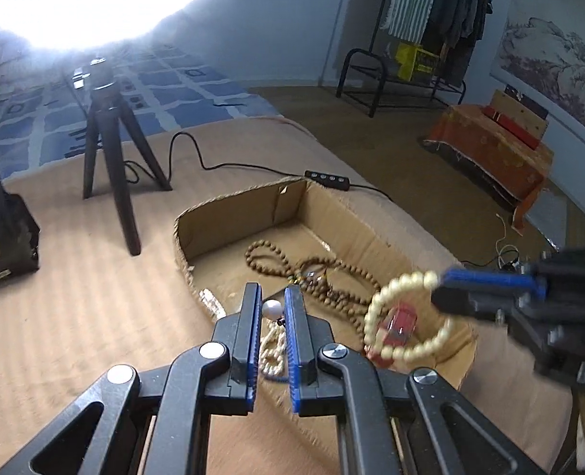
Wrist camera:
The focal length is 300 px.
Does the point at column 323, row 315 fall at a range of less than 0.5 m from the camera? (Y/N)
Y
Please tell me the depth of the point at column 499, row 321 as seen from the camera. Answer in a sentence.
The point at column 499, row 321 is at a depth of 0.102 m.
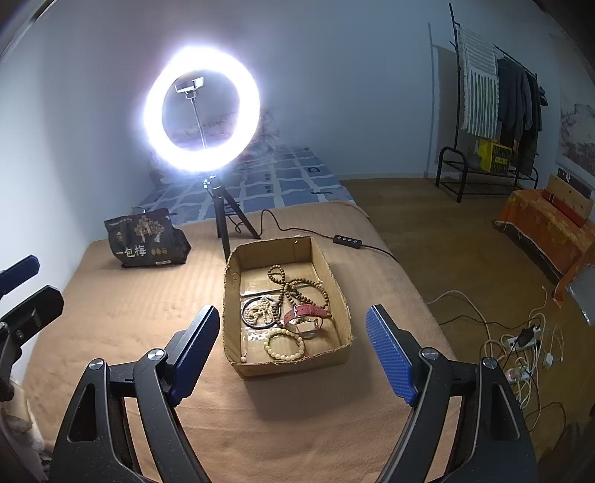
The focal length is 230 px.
Does the point at column 342, row 152 fall at a range of less than 2 m from the camera? (Y/N)
Y
Please tell me the depth of the point at column 427, row 257 as seen from the camera. Answer in a sentence.
The point at column 427, row 257 is at a depth of 0.953 m.
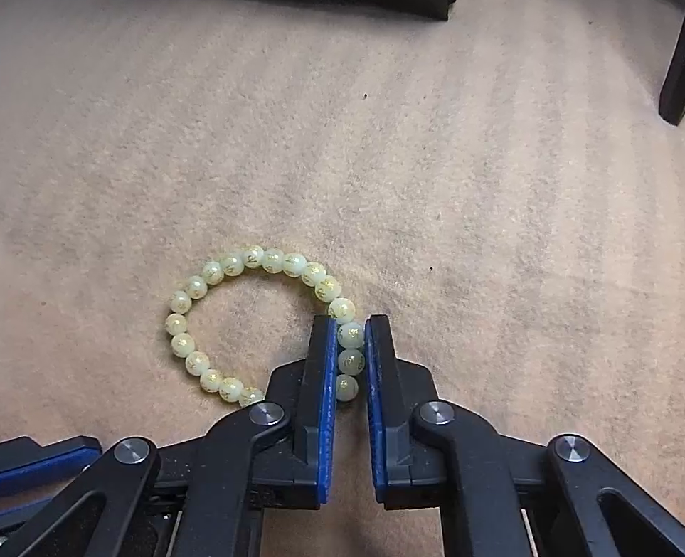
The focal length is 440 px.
Does the point at column 8, row 252 fall at a range of less than 0.087 m from the camera? (Y/N)
N
Please tell me the depth of the point at column 204, row 109 as seen from the camera. Answer in a sentence.
The point at column 204, row 109 is at a depth of 0.169 m.
